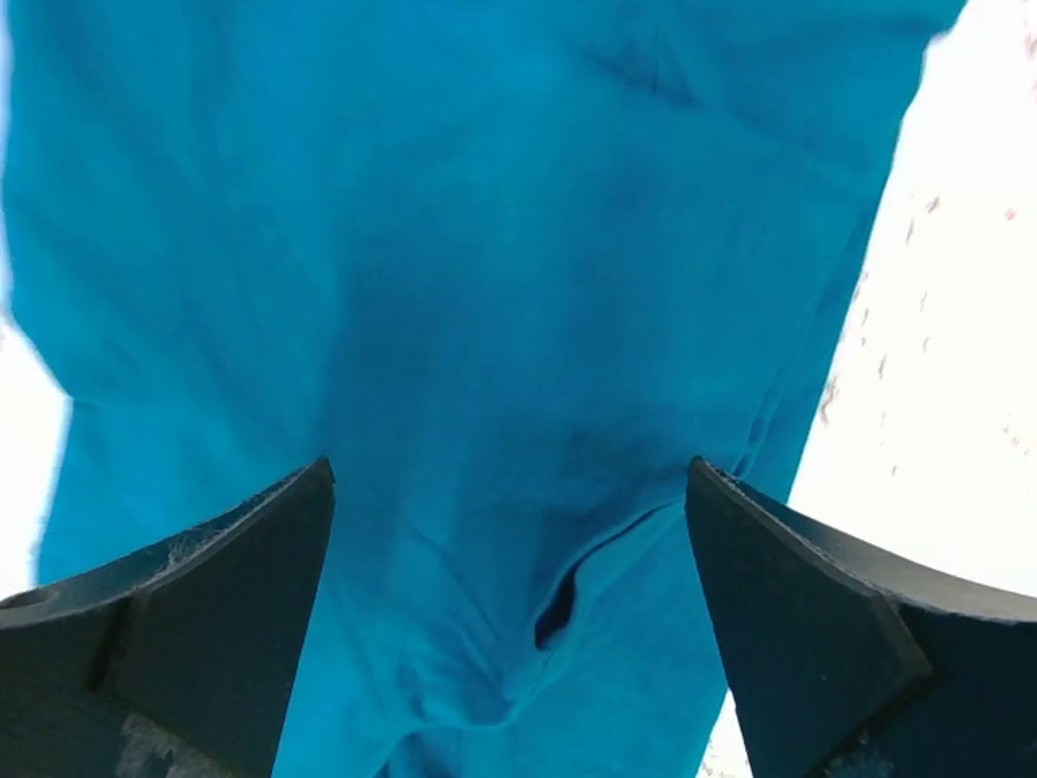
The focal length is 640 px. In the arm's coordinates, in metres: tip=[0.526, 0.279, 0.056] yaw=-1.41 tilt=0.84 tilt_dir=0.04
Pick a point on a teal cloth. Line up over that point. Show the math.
Teal cloth: at (486, 243)
Where the gripper would land: (493, 459)
Gap right in the image: about -0.002 m
Gap up in the image: about 0.060 m
Image right, in the arm's axes = (cos(yaw), sin(yaw)) = (cos(-1.41), sin(-1.41)) = (0.160, -0.987)
Image up, in the arm's axes = (-sin(yaw), cos(yaw)) = (0.987, 0.160)
Move = gap right * image right + gap up * image up = -0.002 * (0.160, -0.987) + 0.060 * (0.987, 0.160) = (0.059, 0.012) m
Target = tip + move = (0.526, 0.279) + (0.059, 0.012) = (0.585, 0.291) m
Length of the move = sqrt(0.059^2 + 0.012^2) = 0.060 m
Already lined up (within 0.02 m)? 0.060 >= 0.02, so no
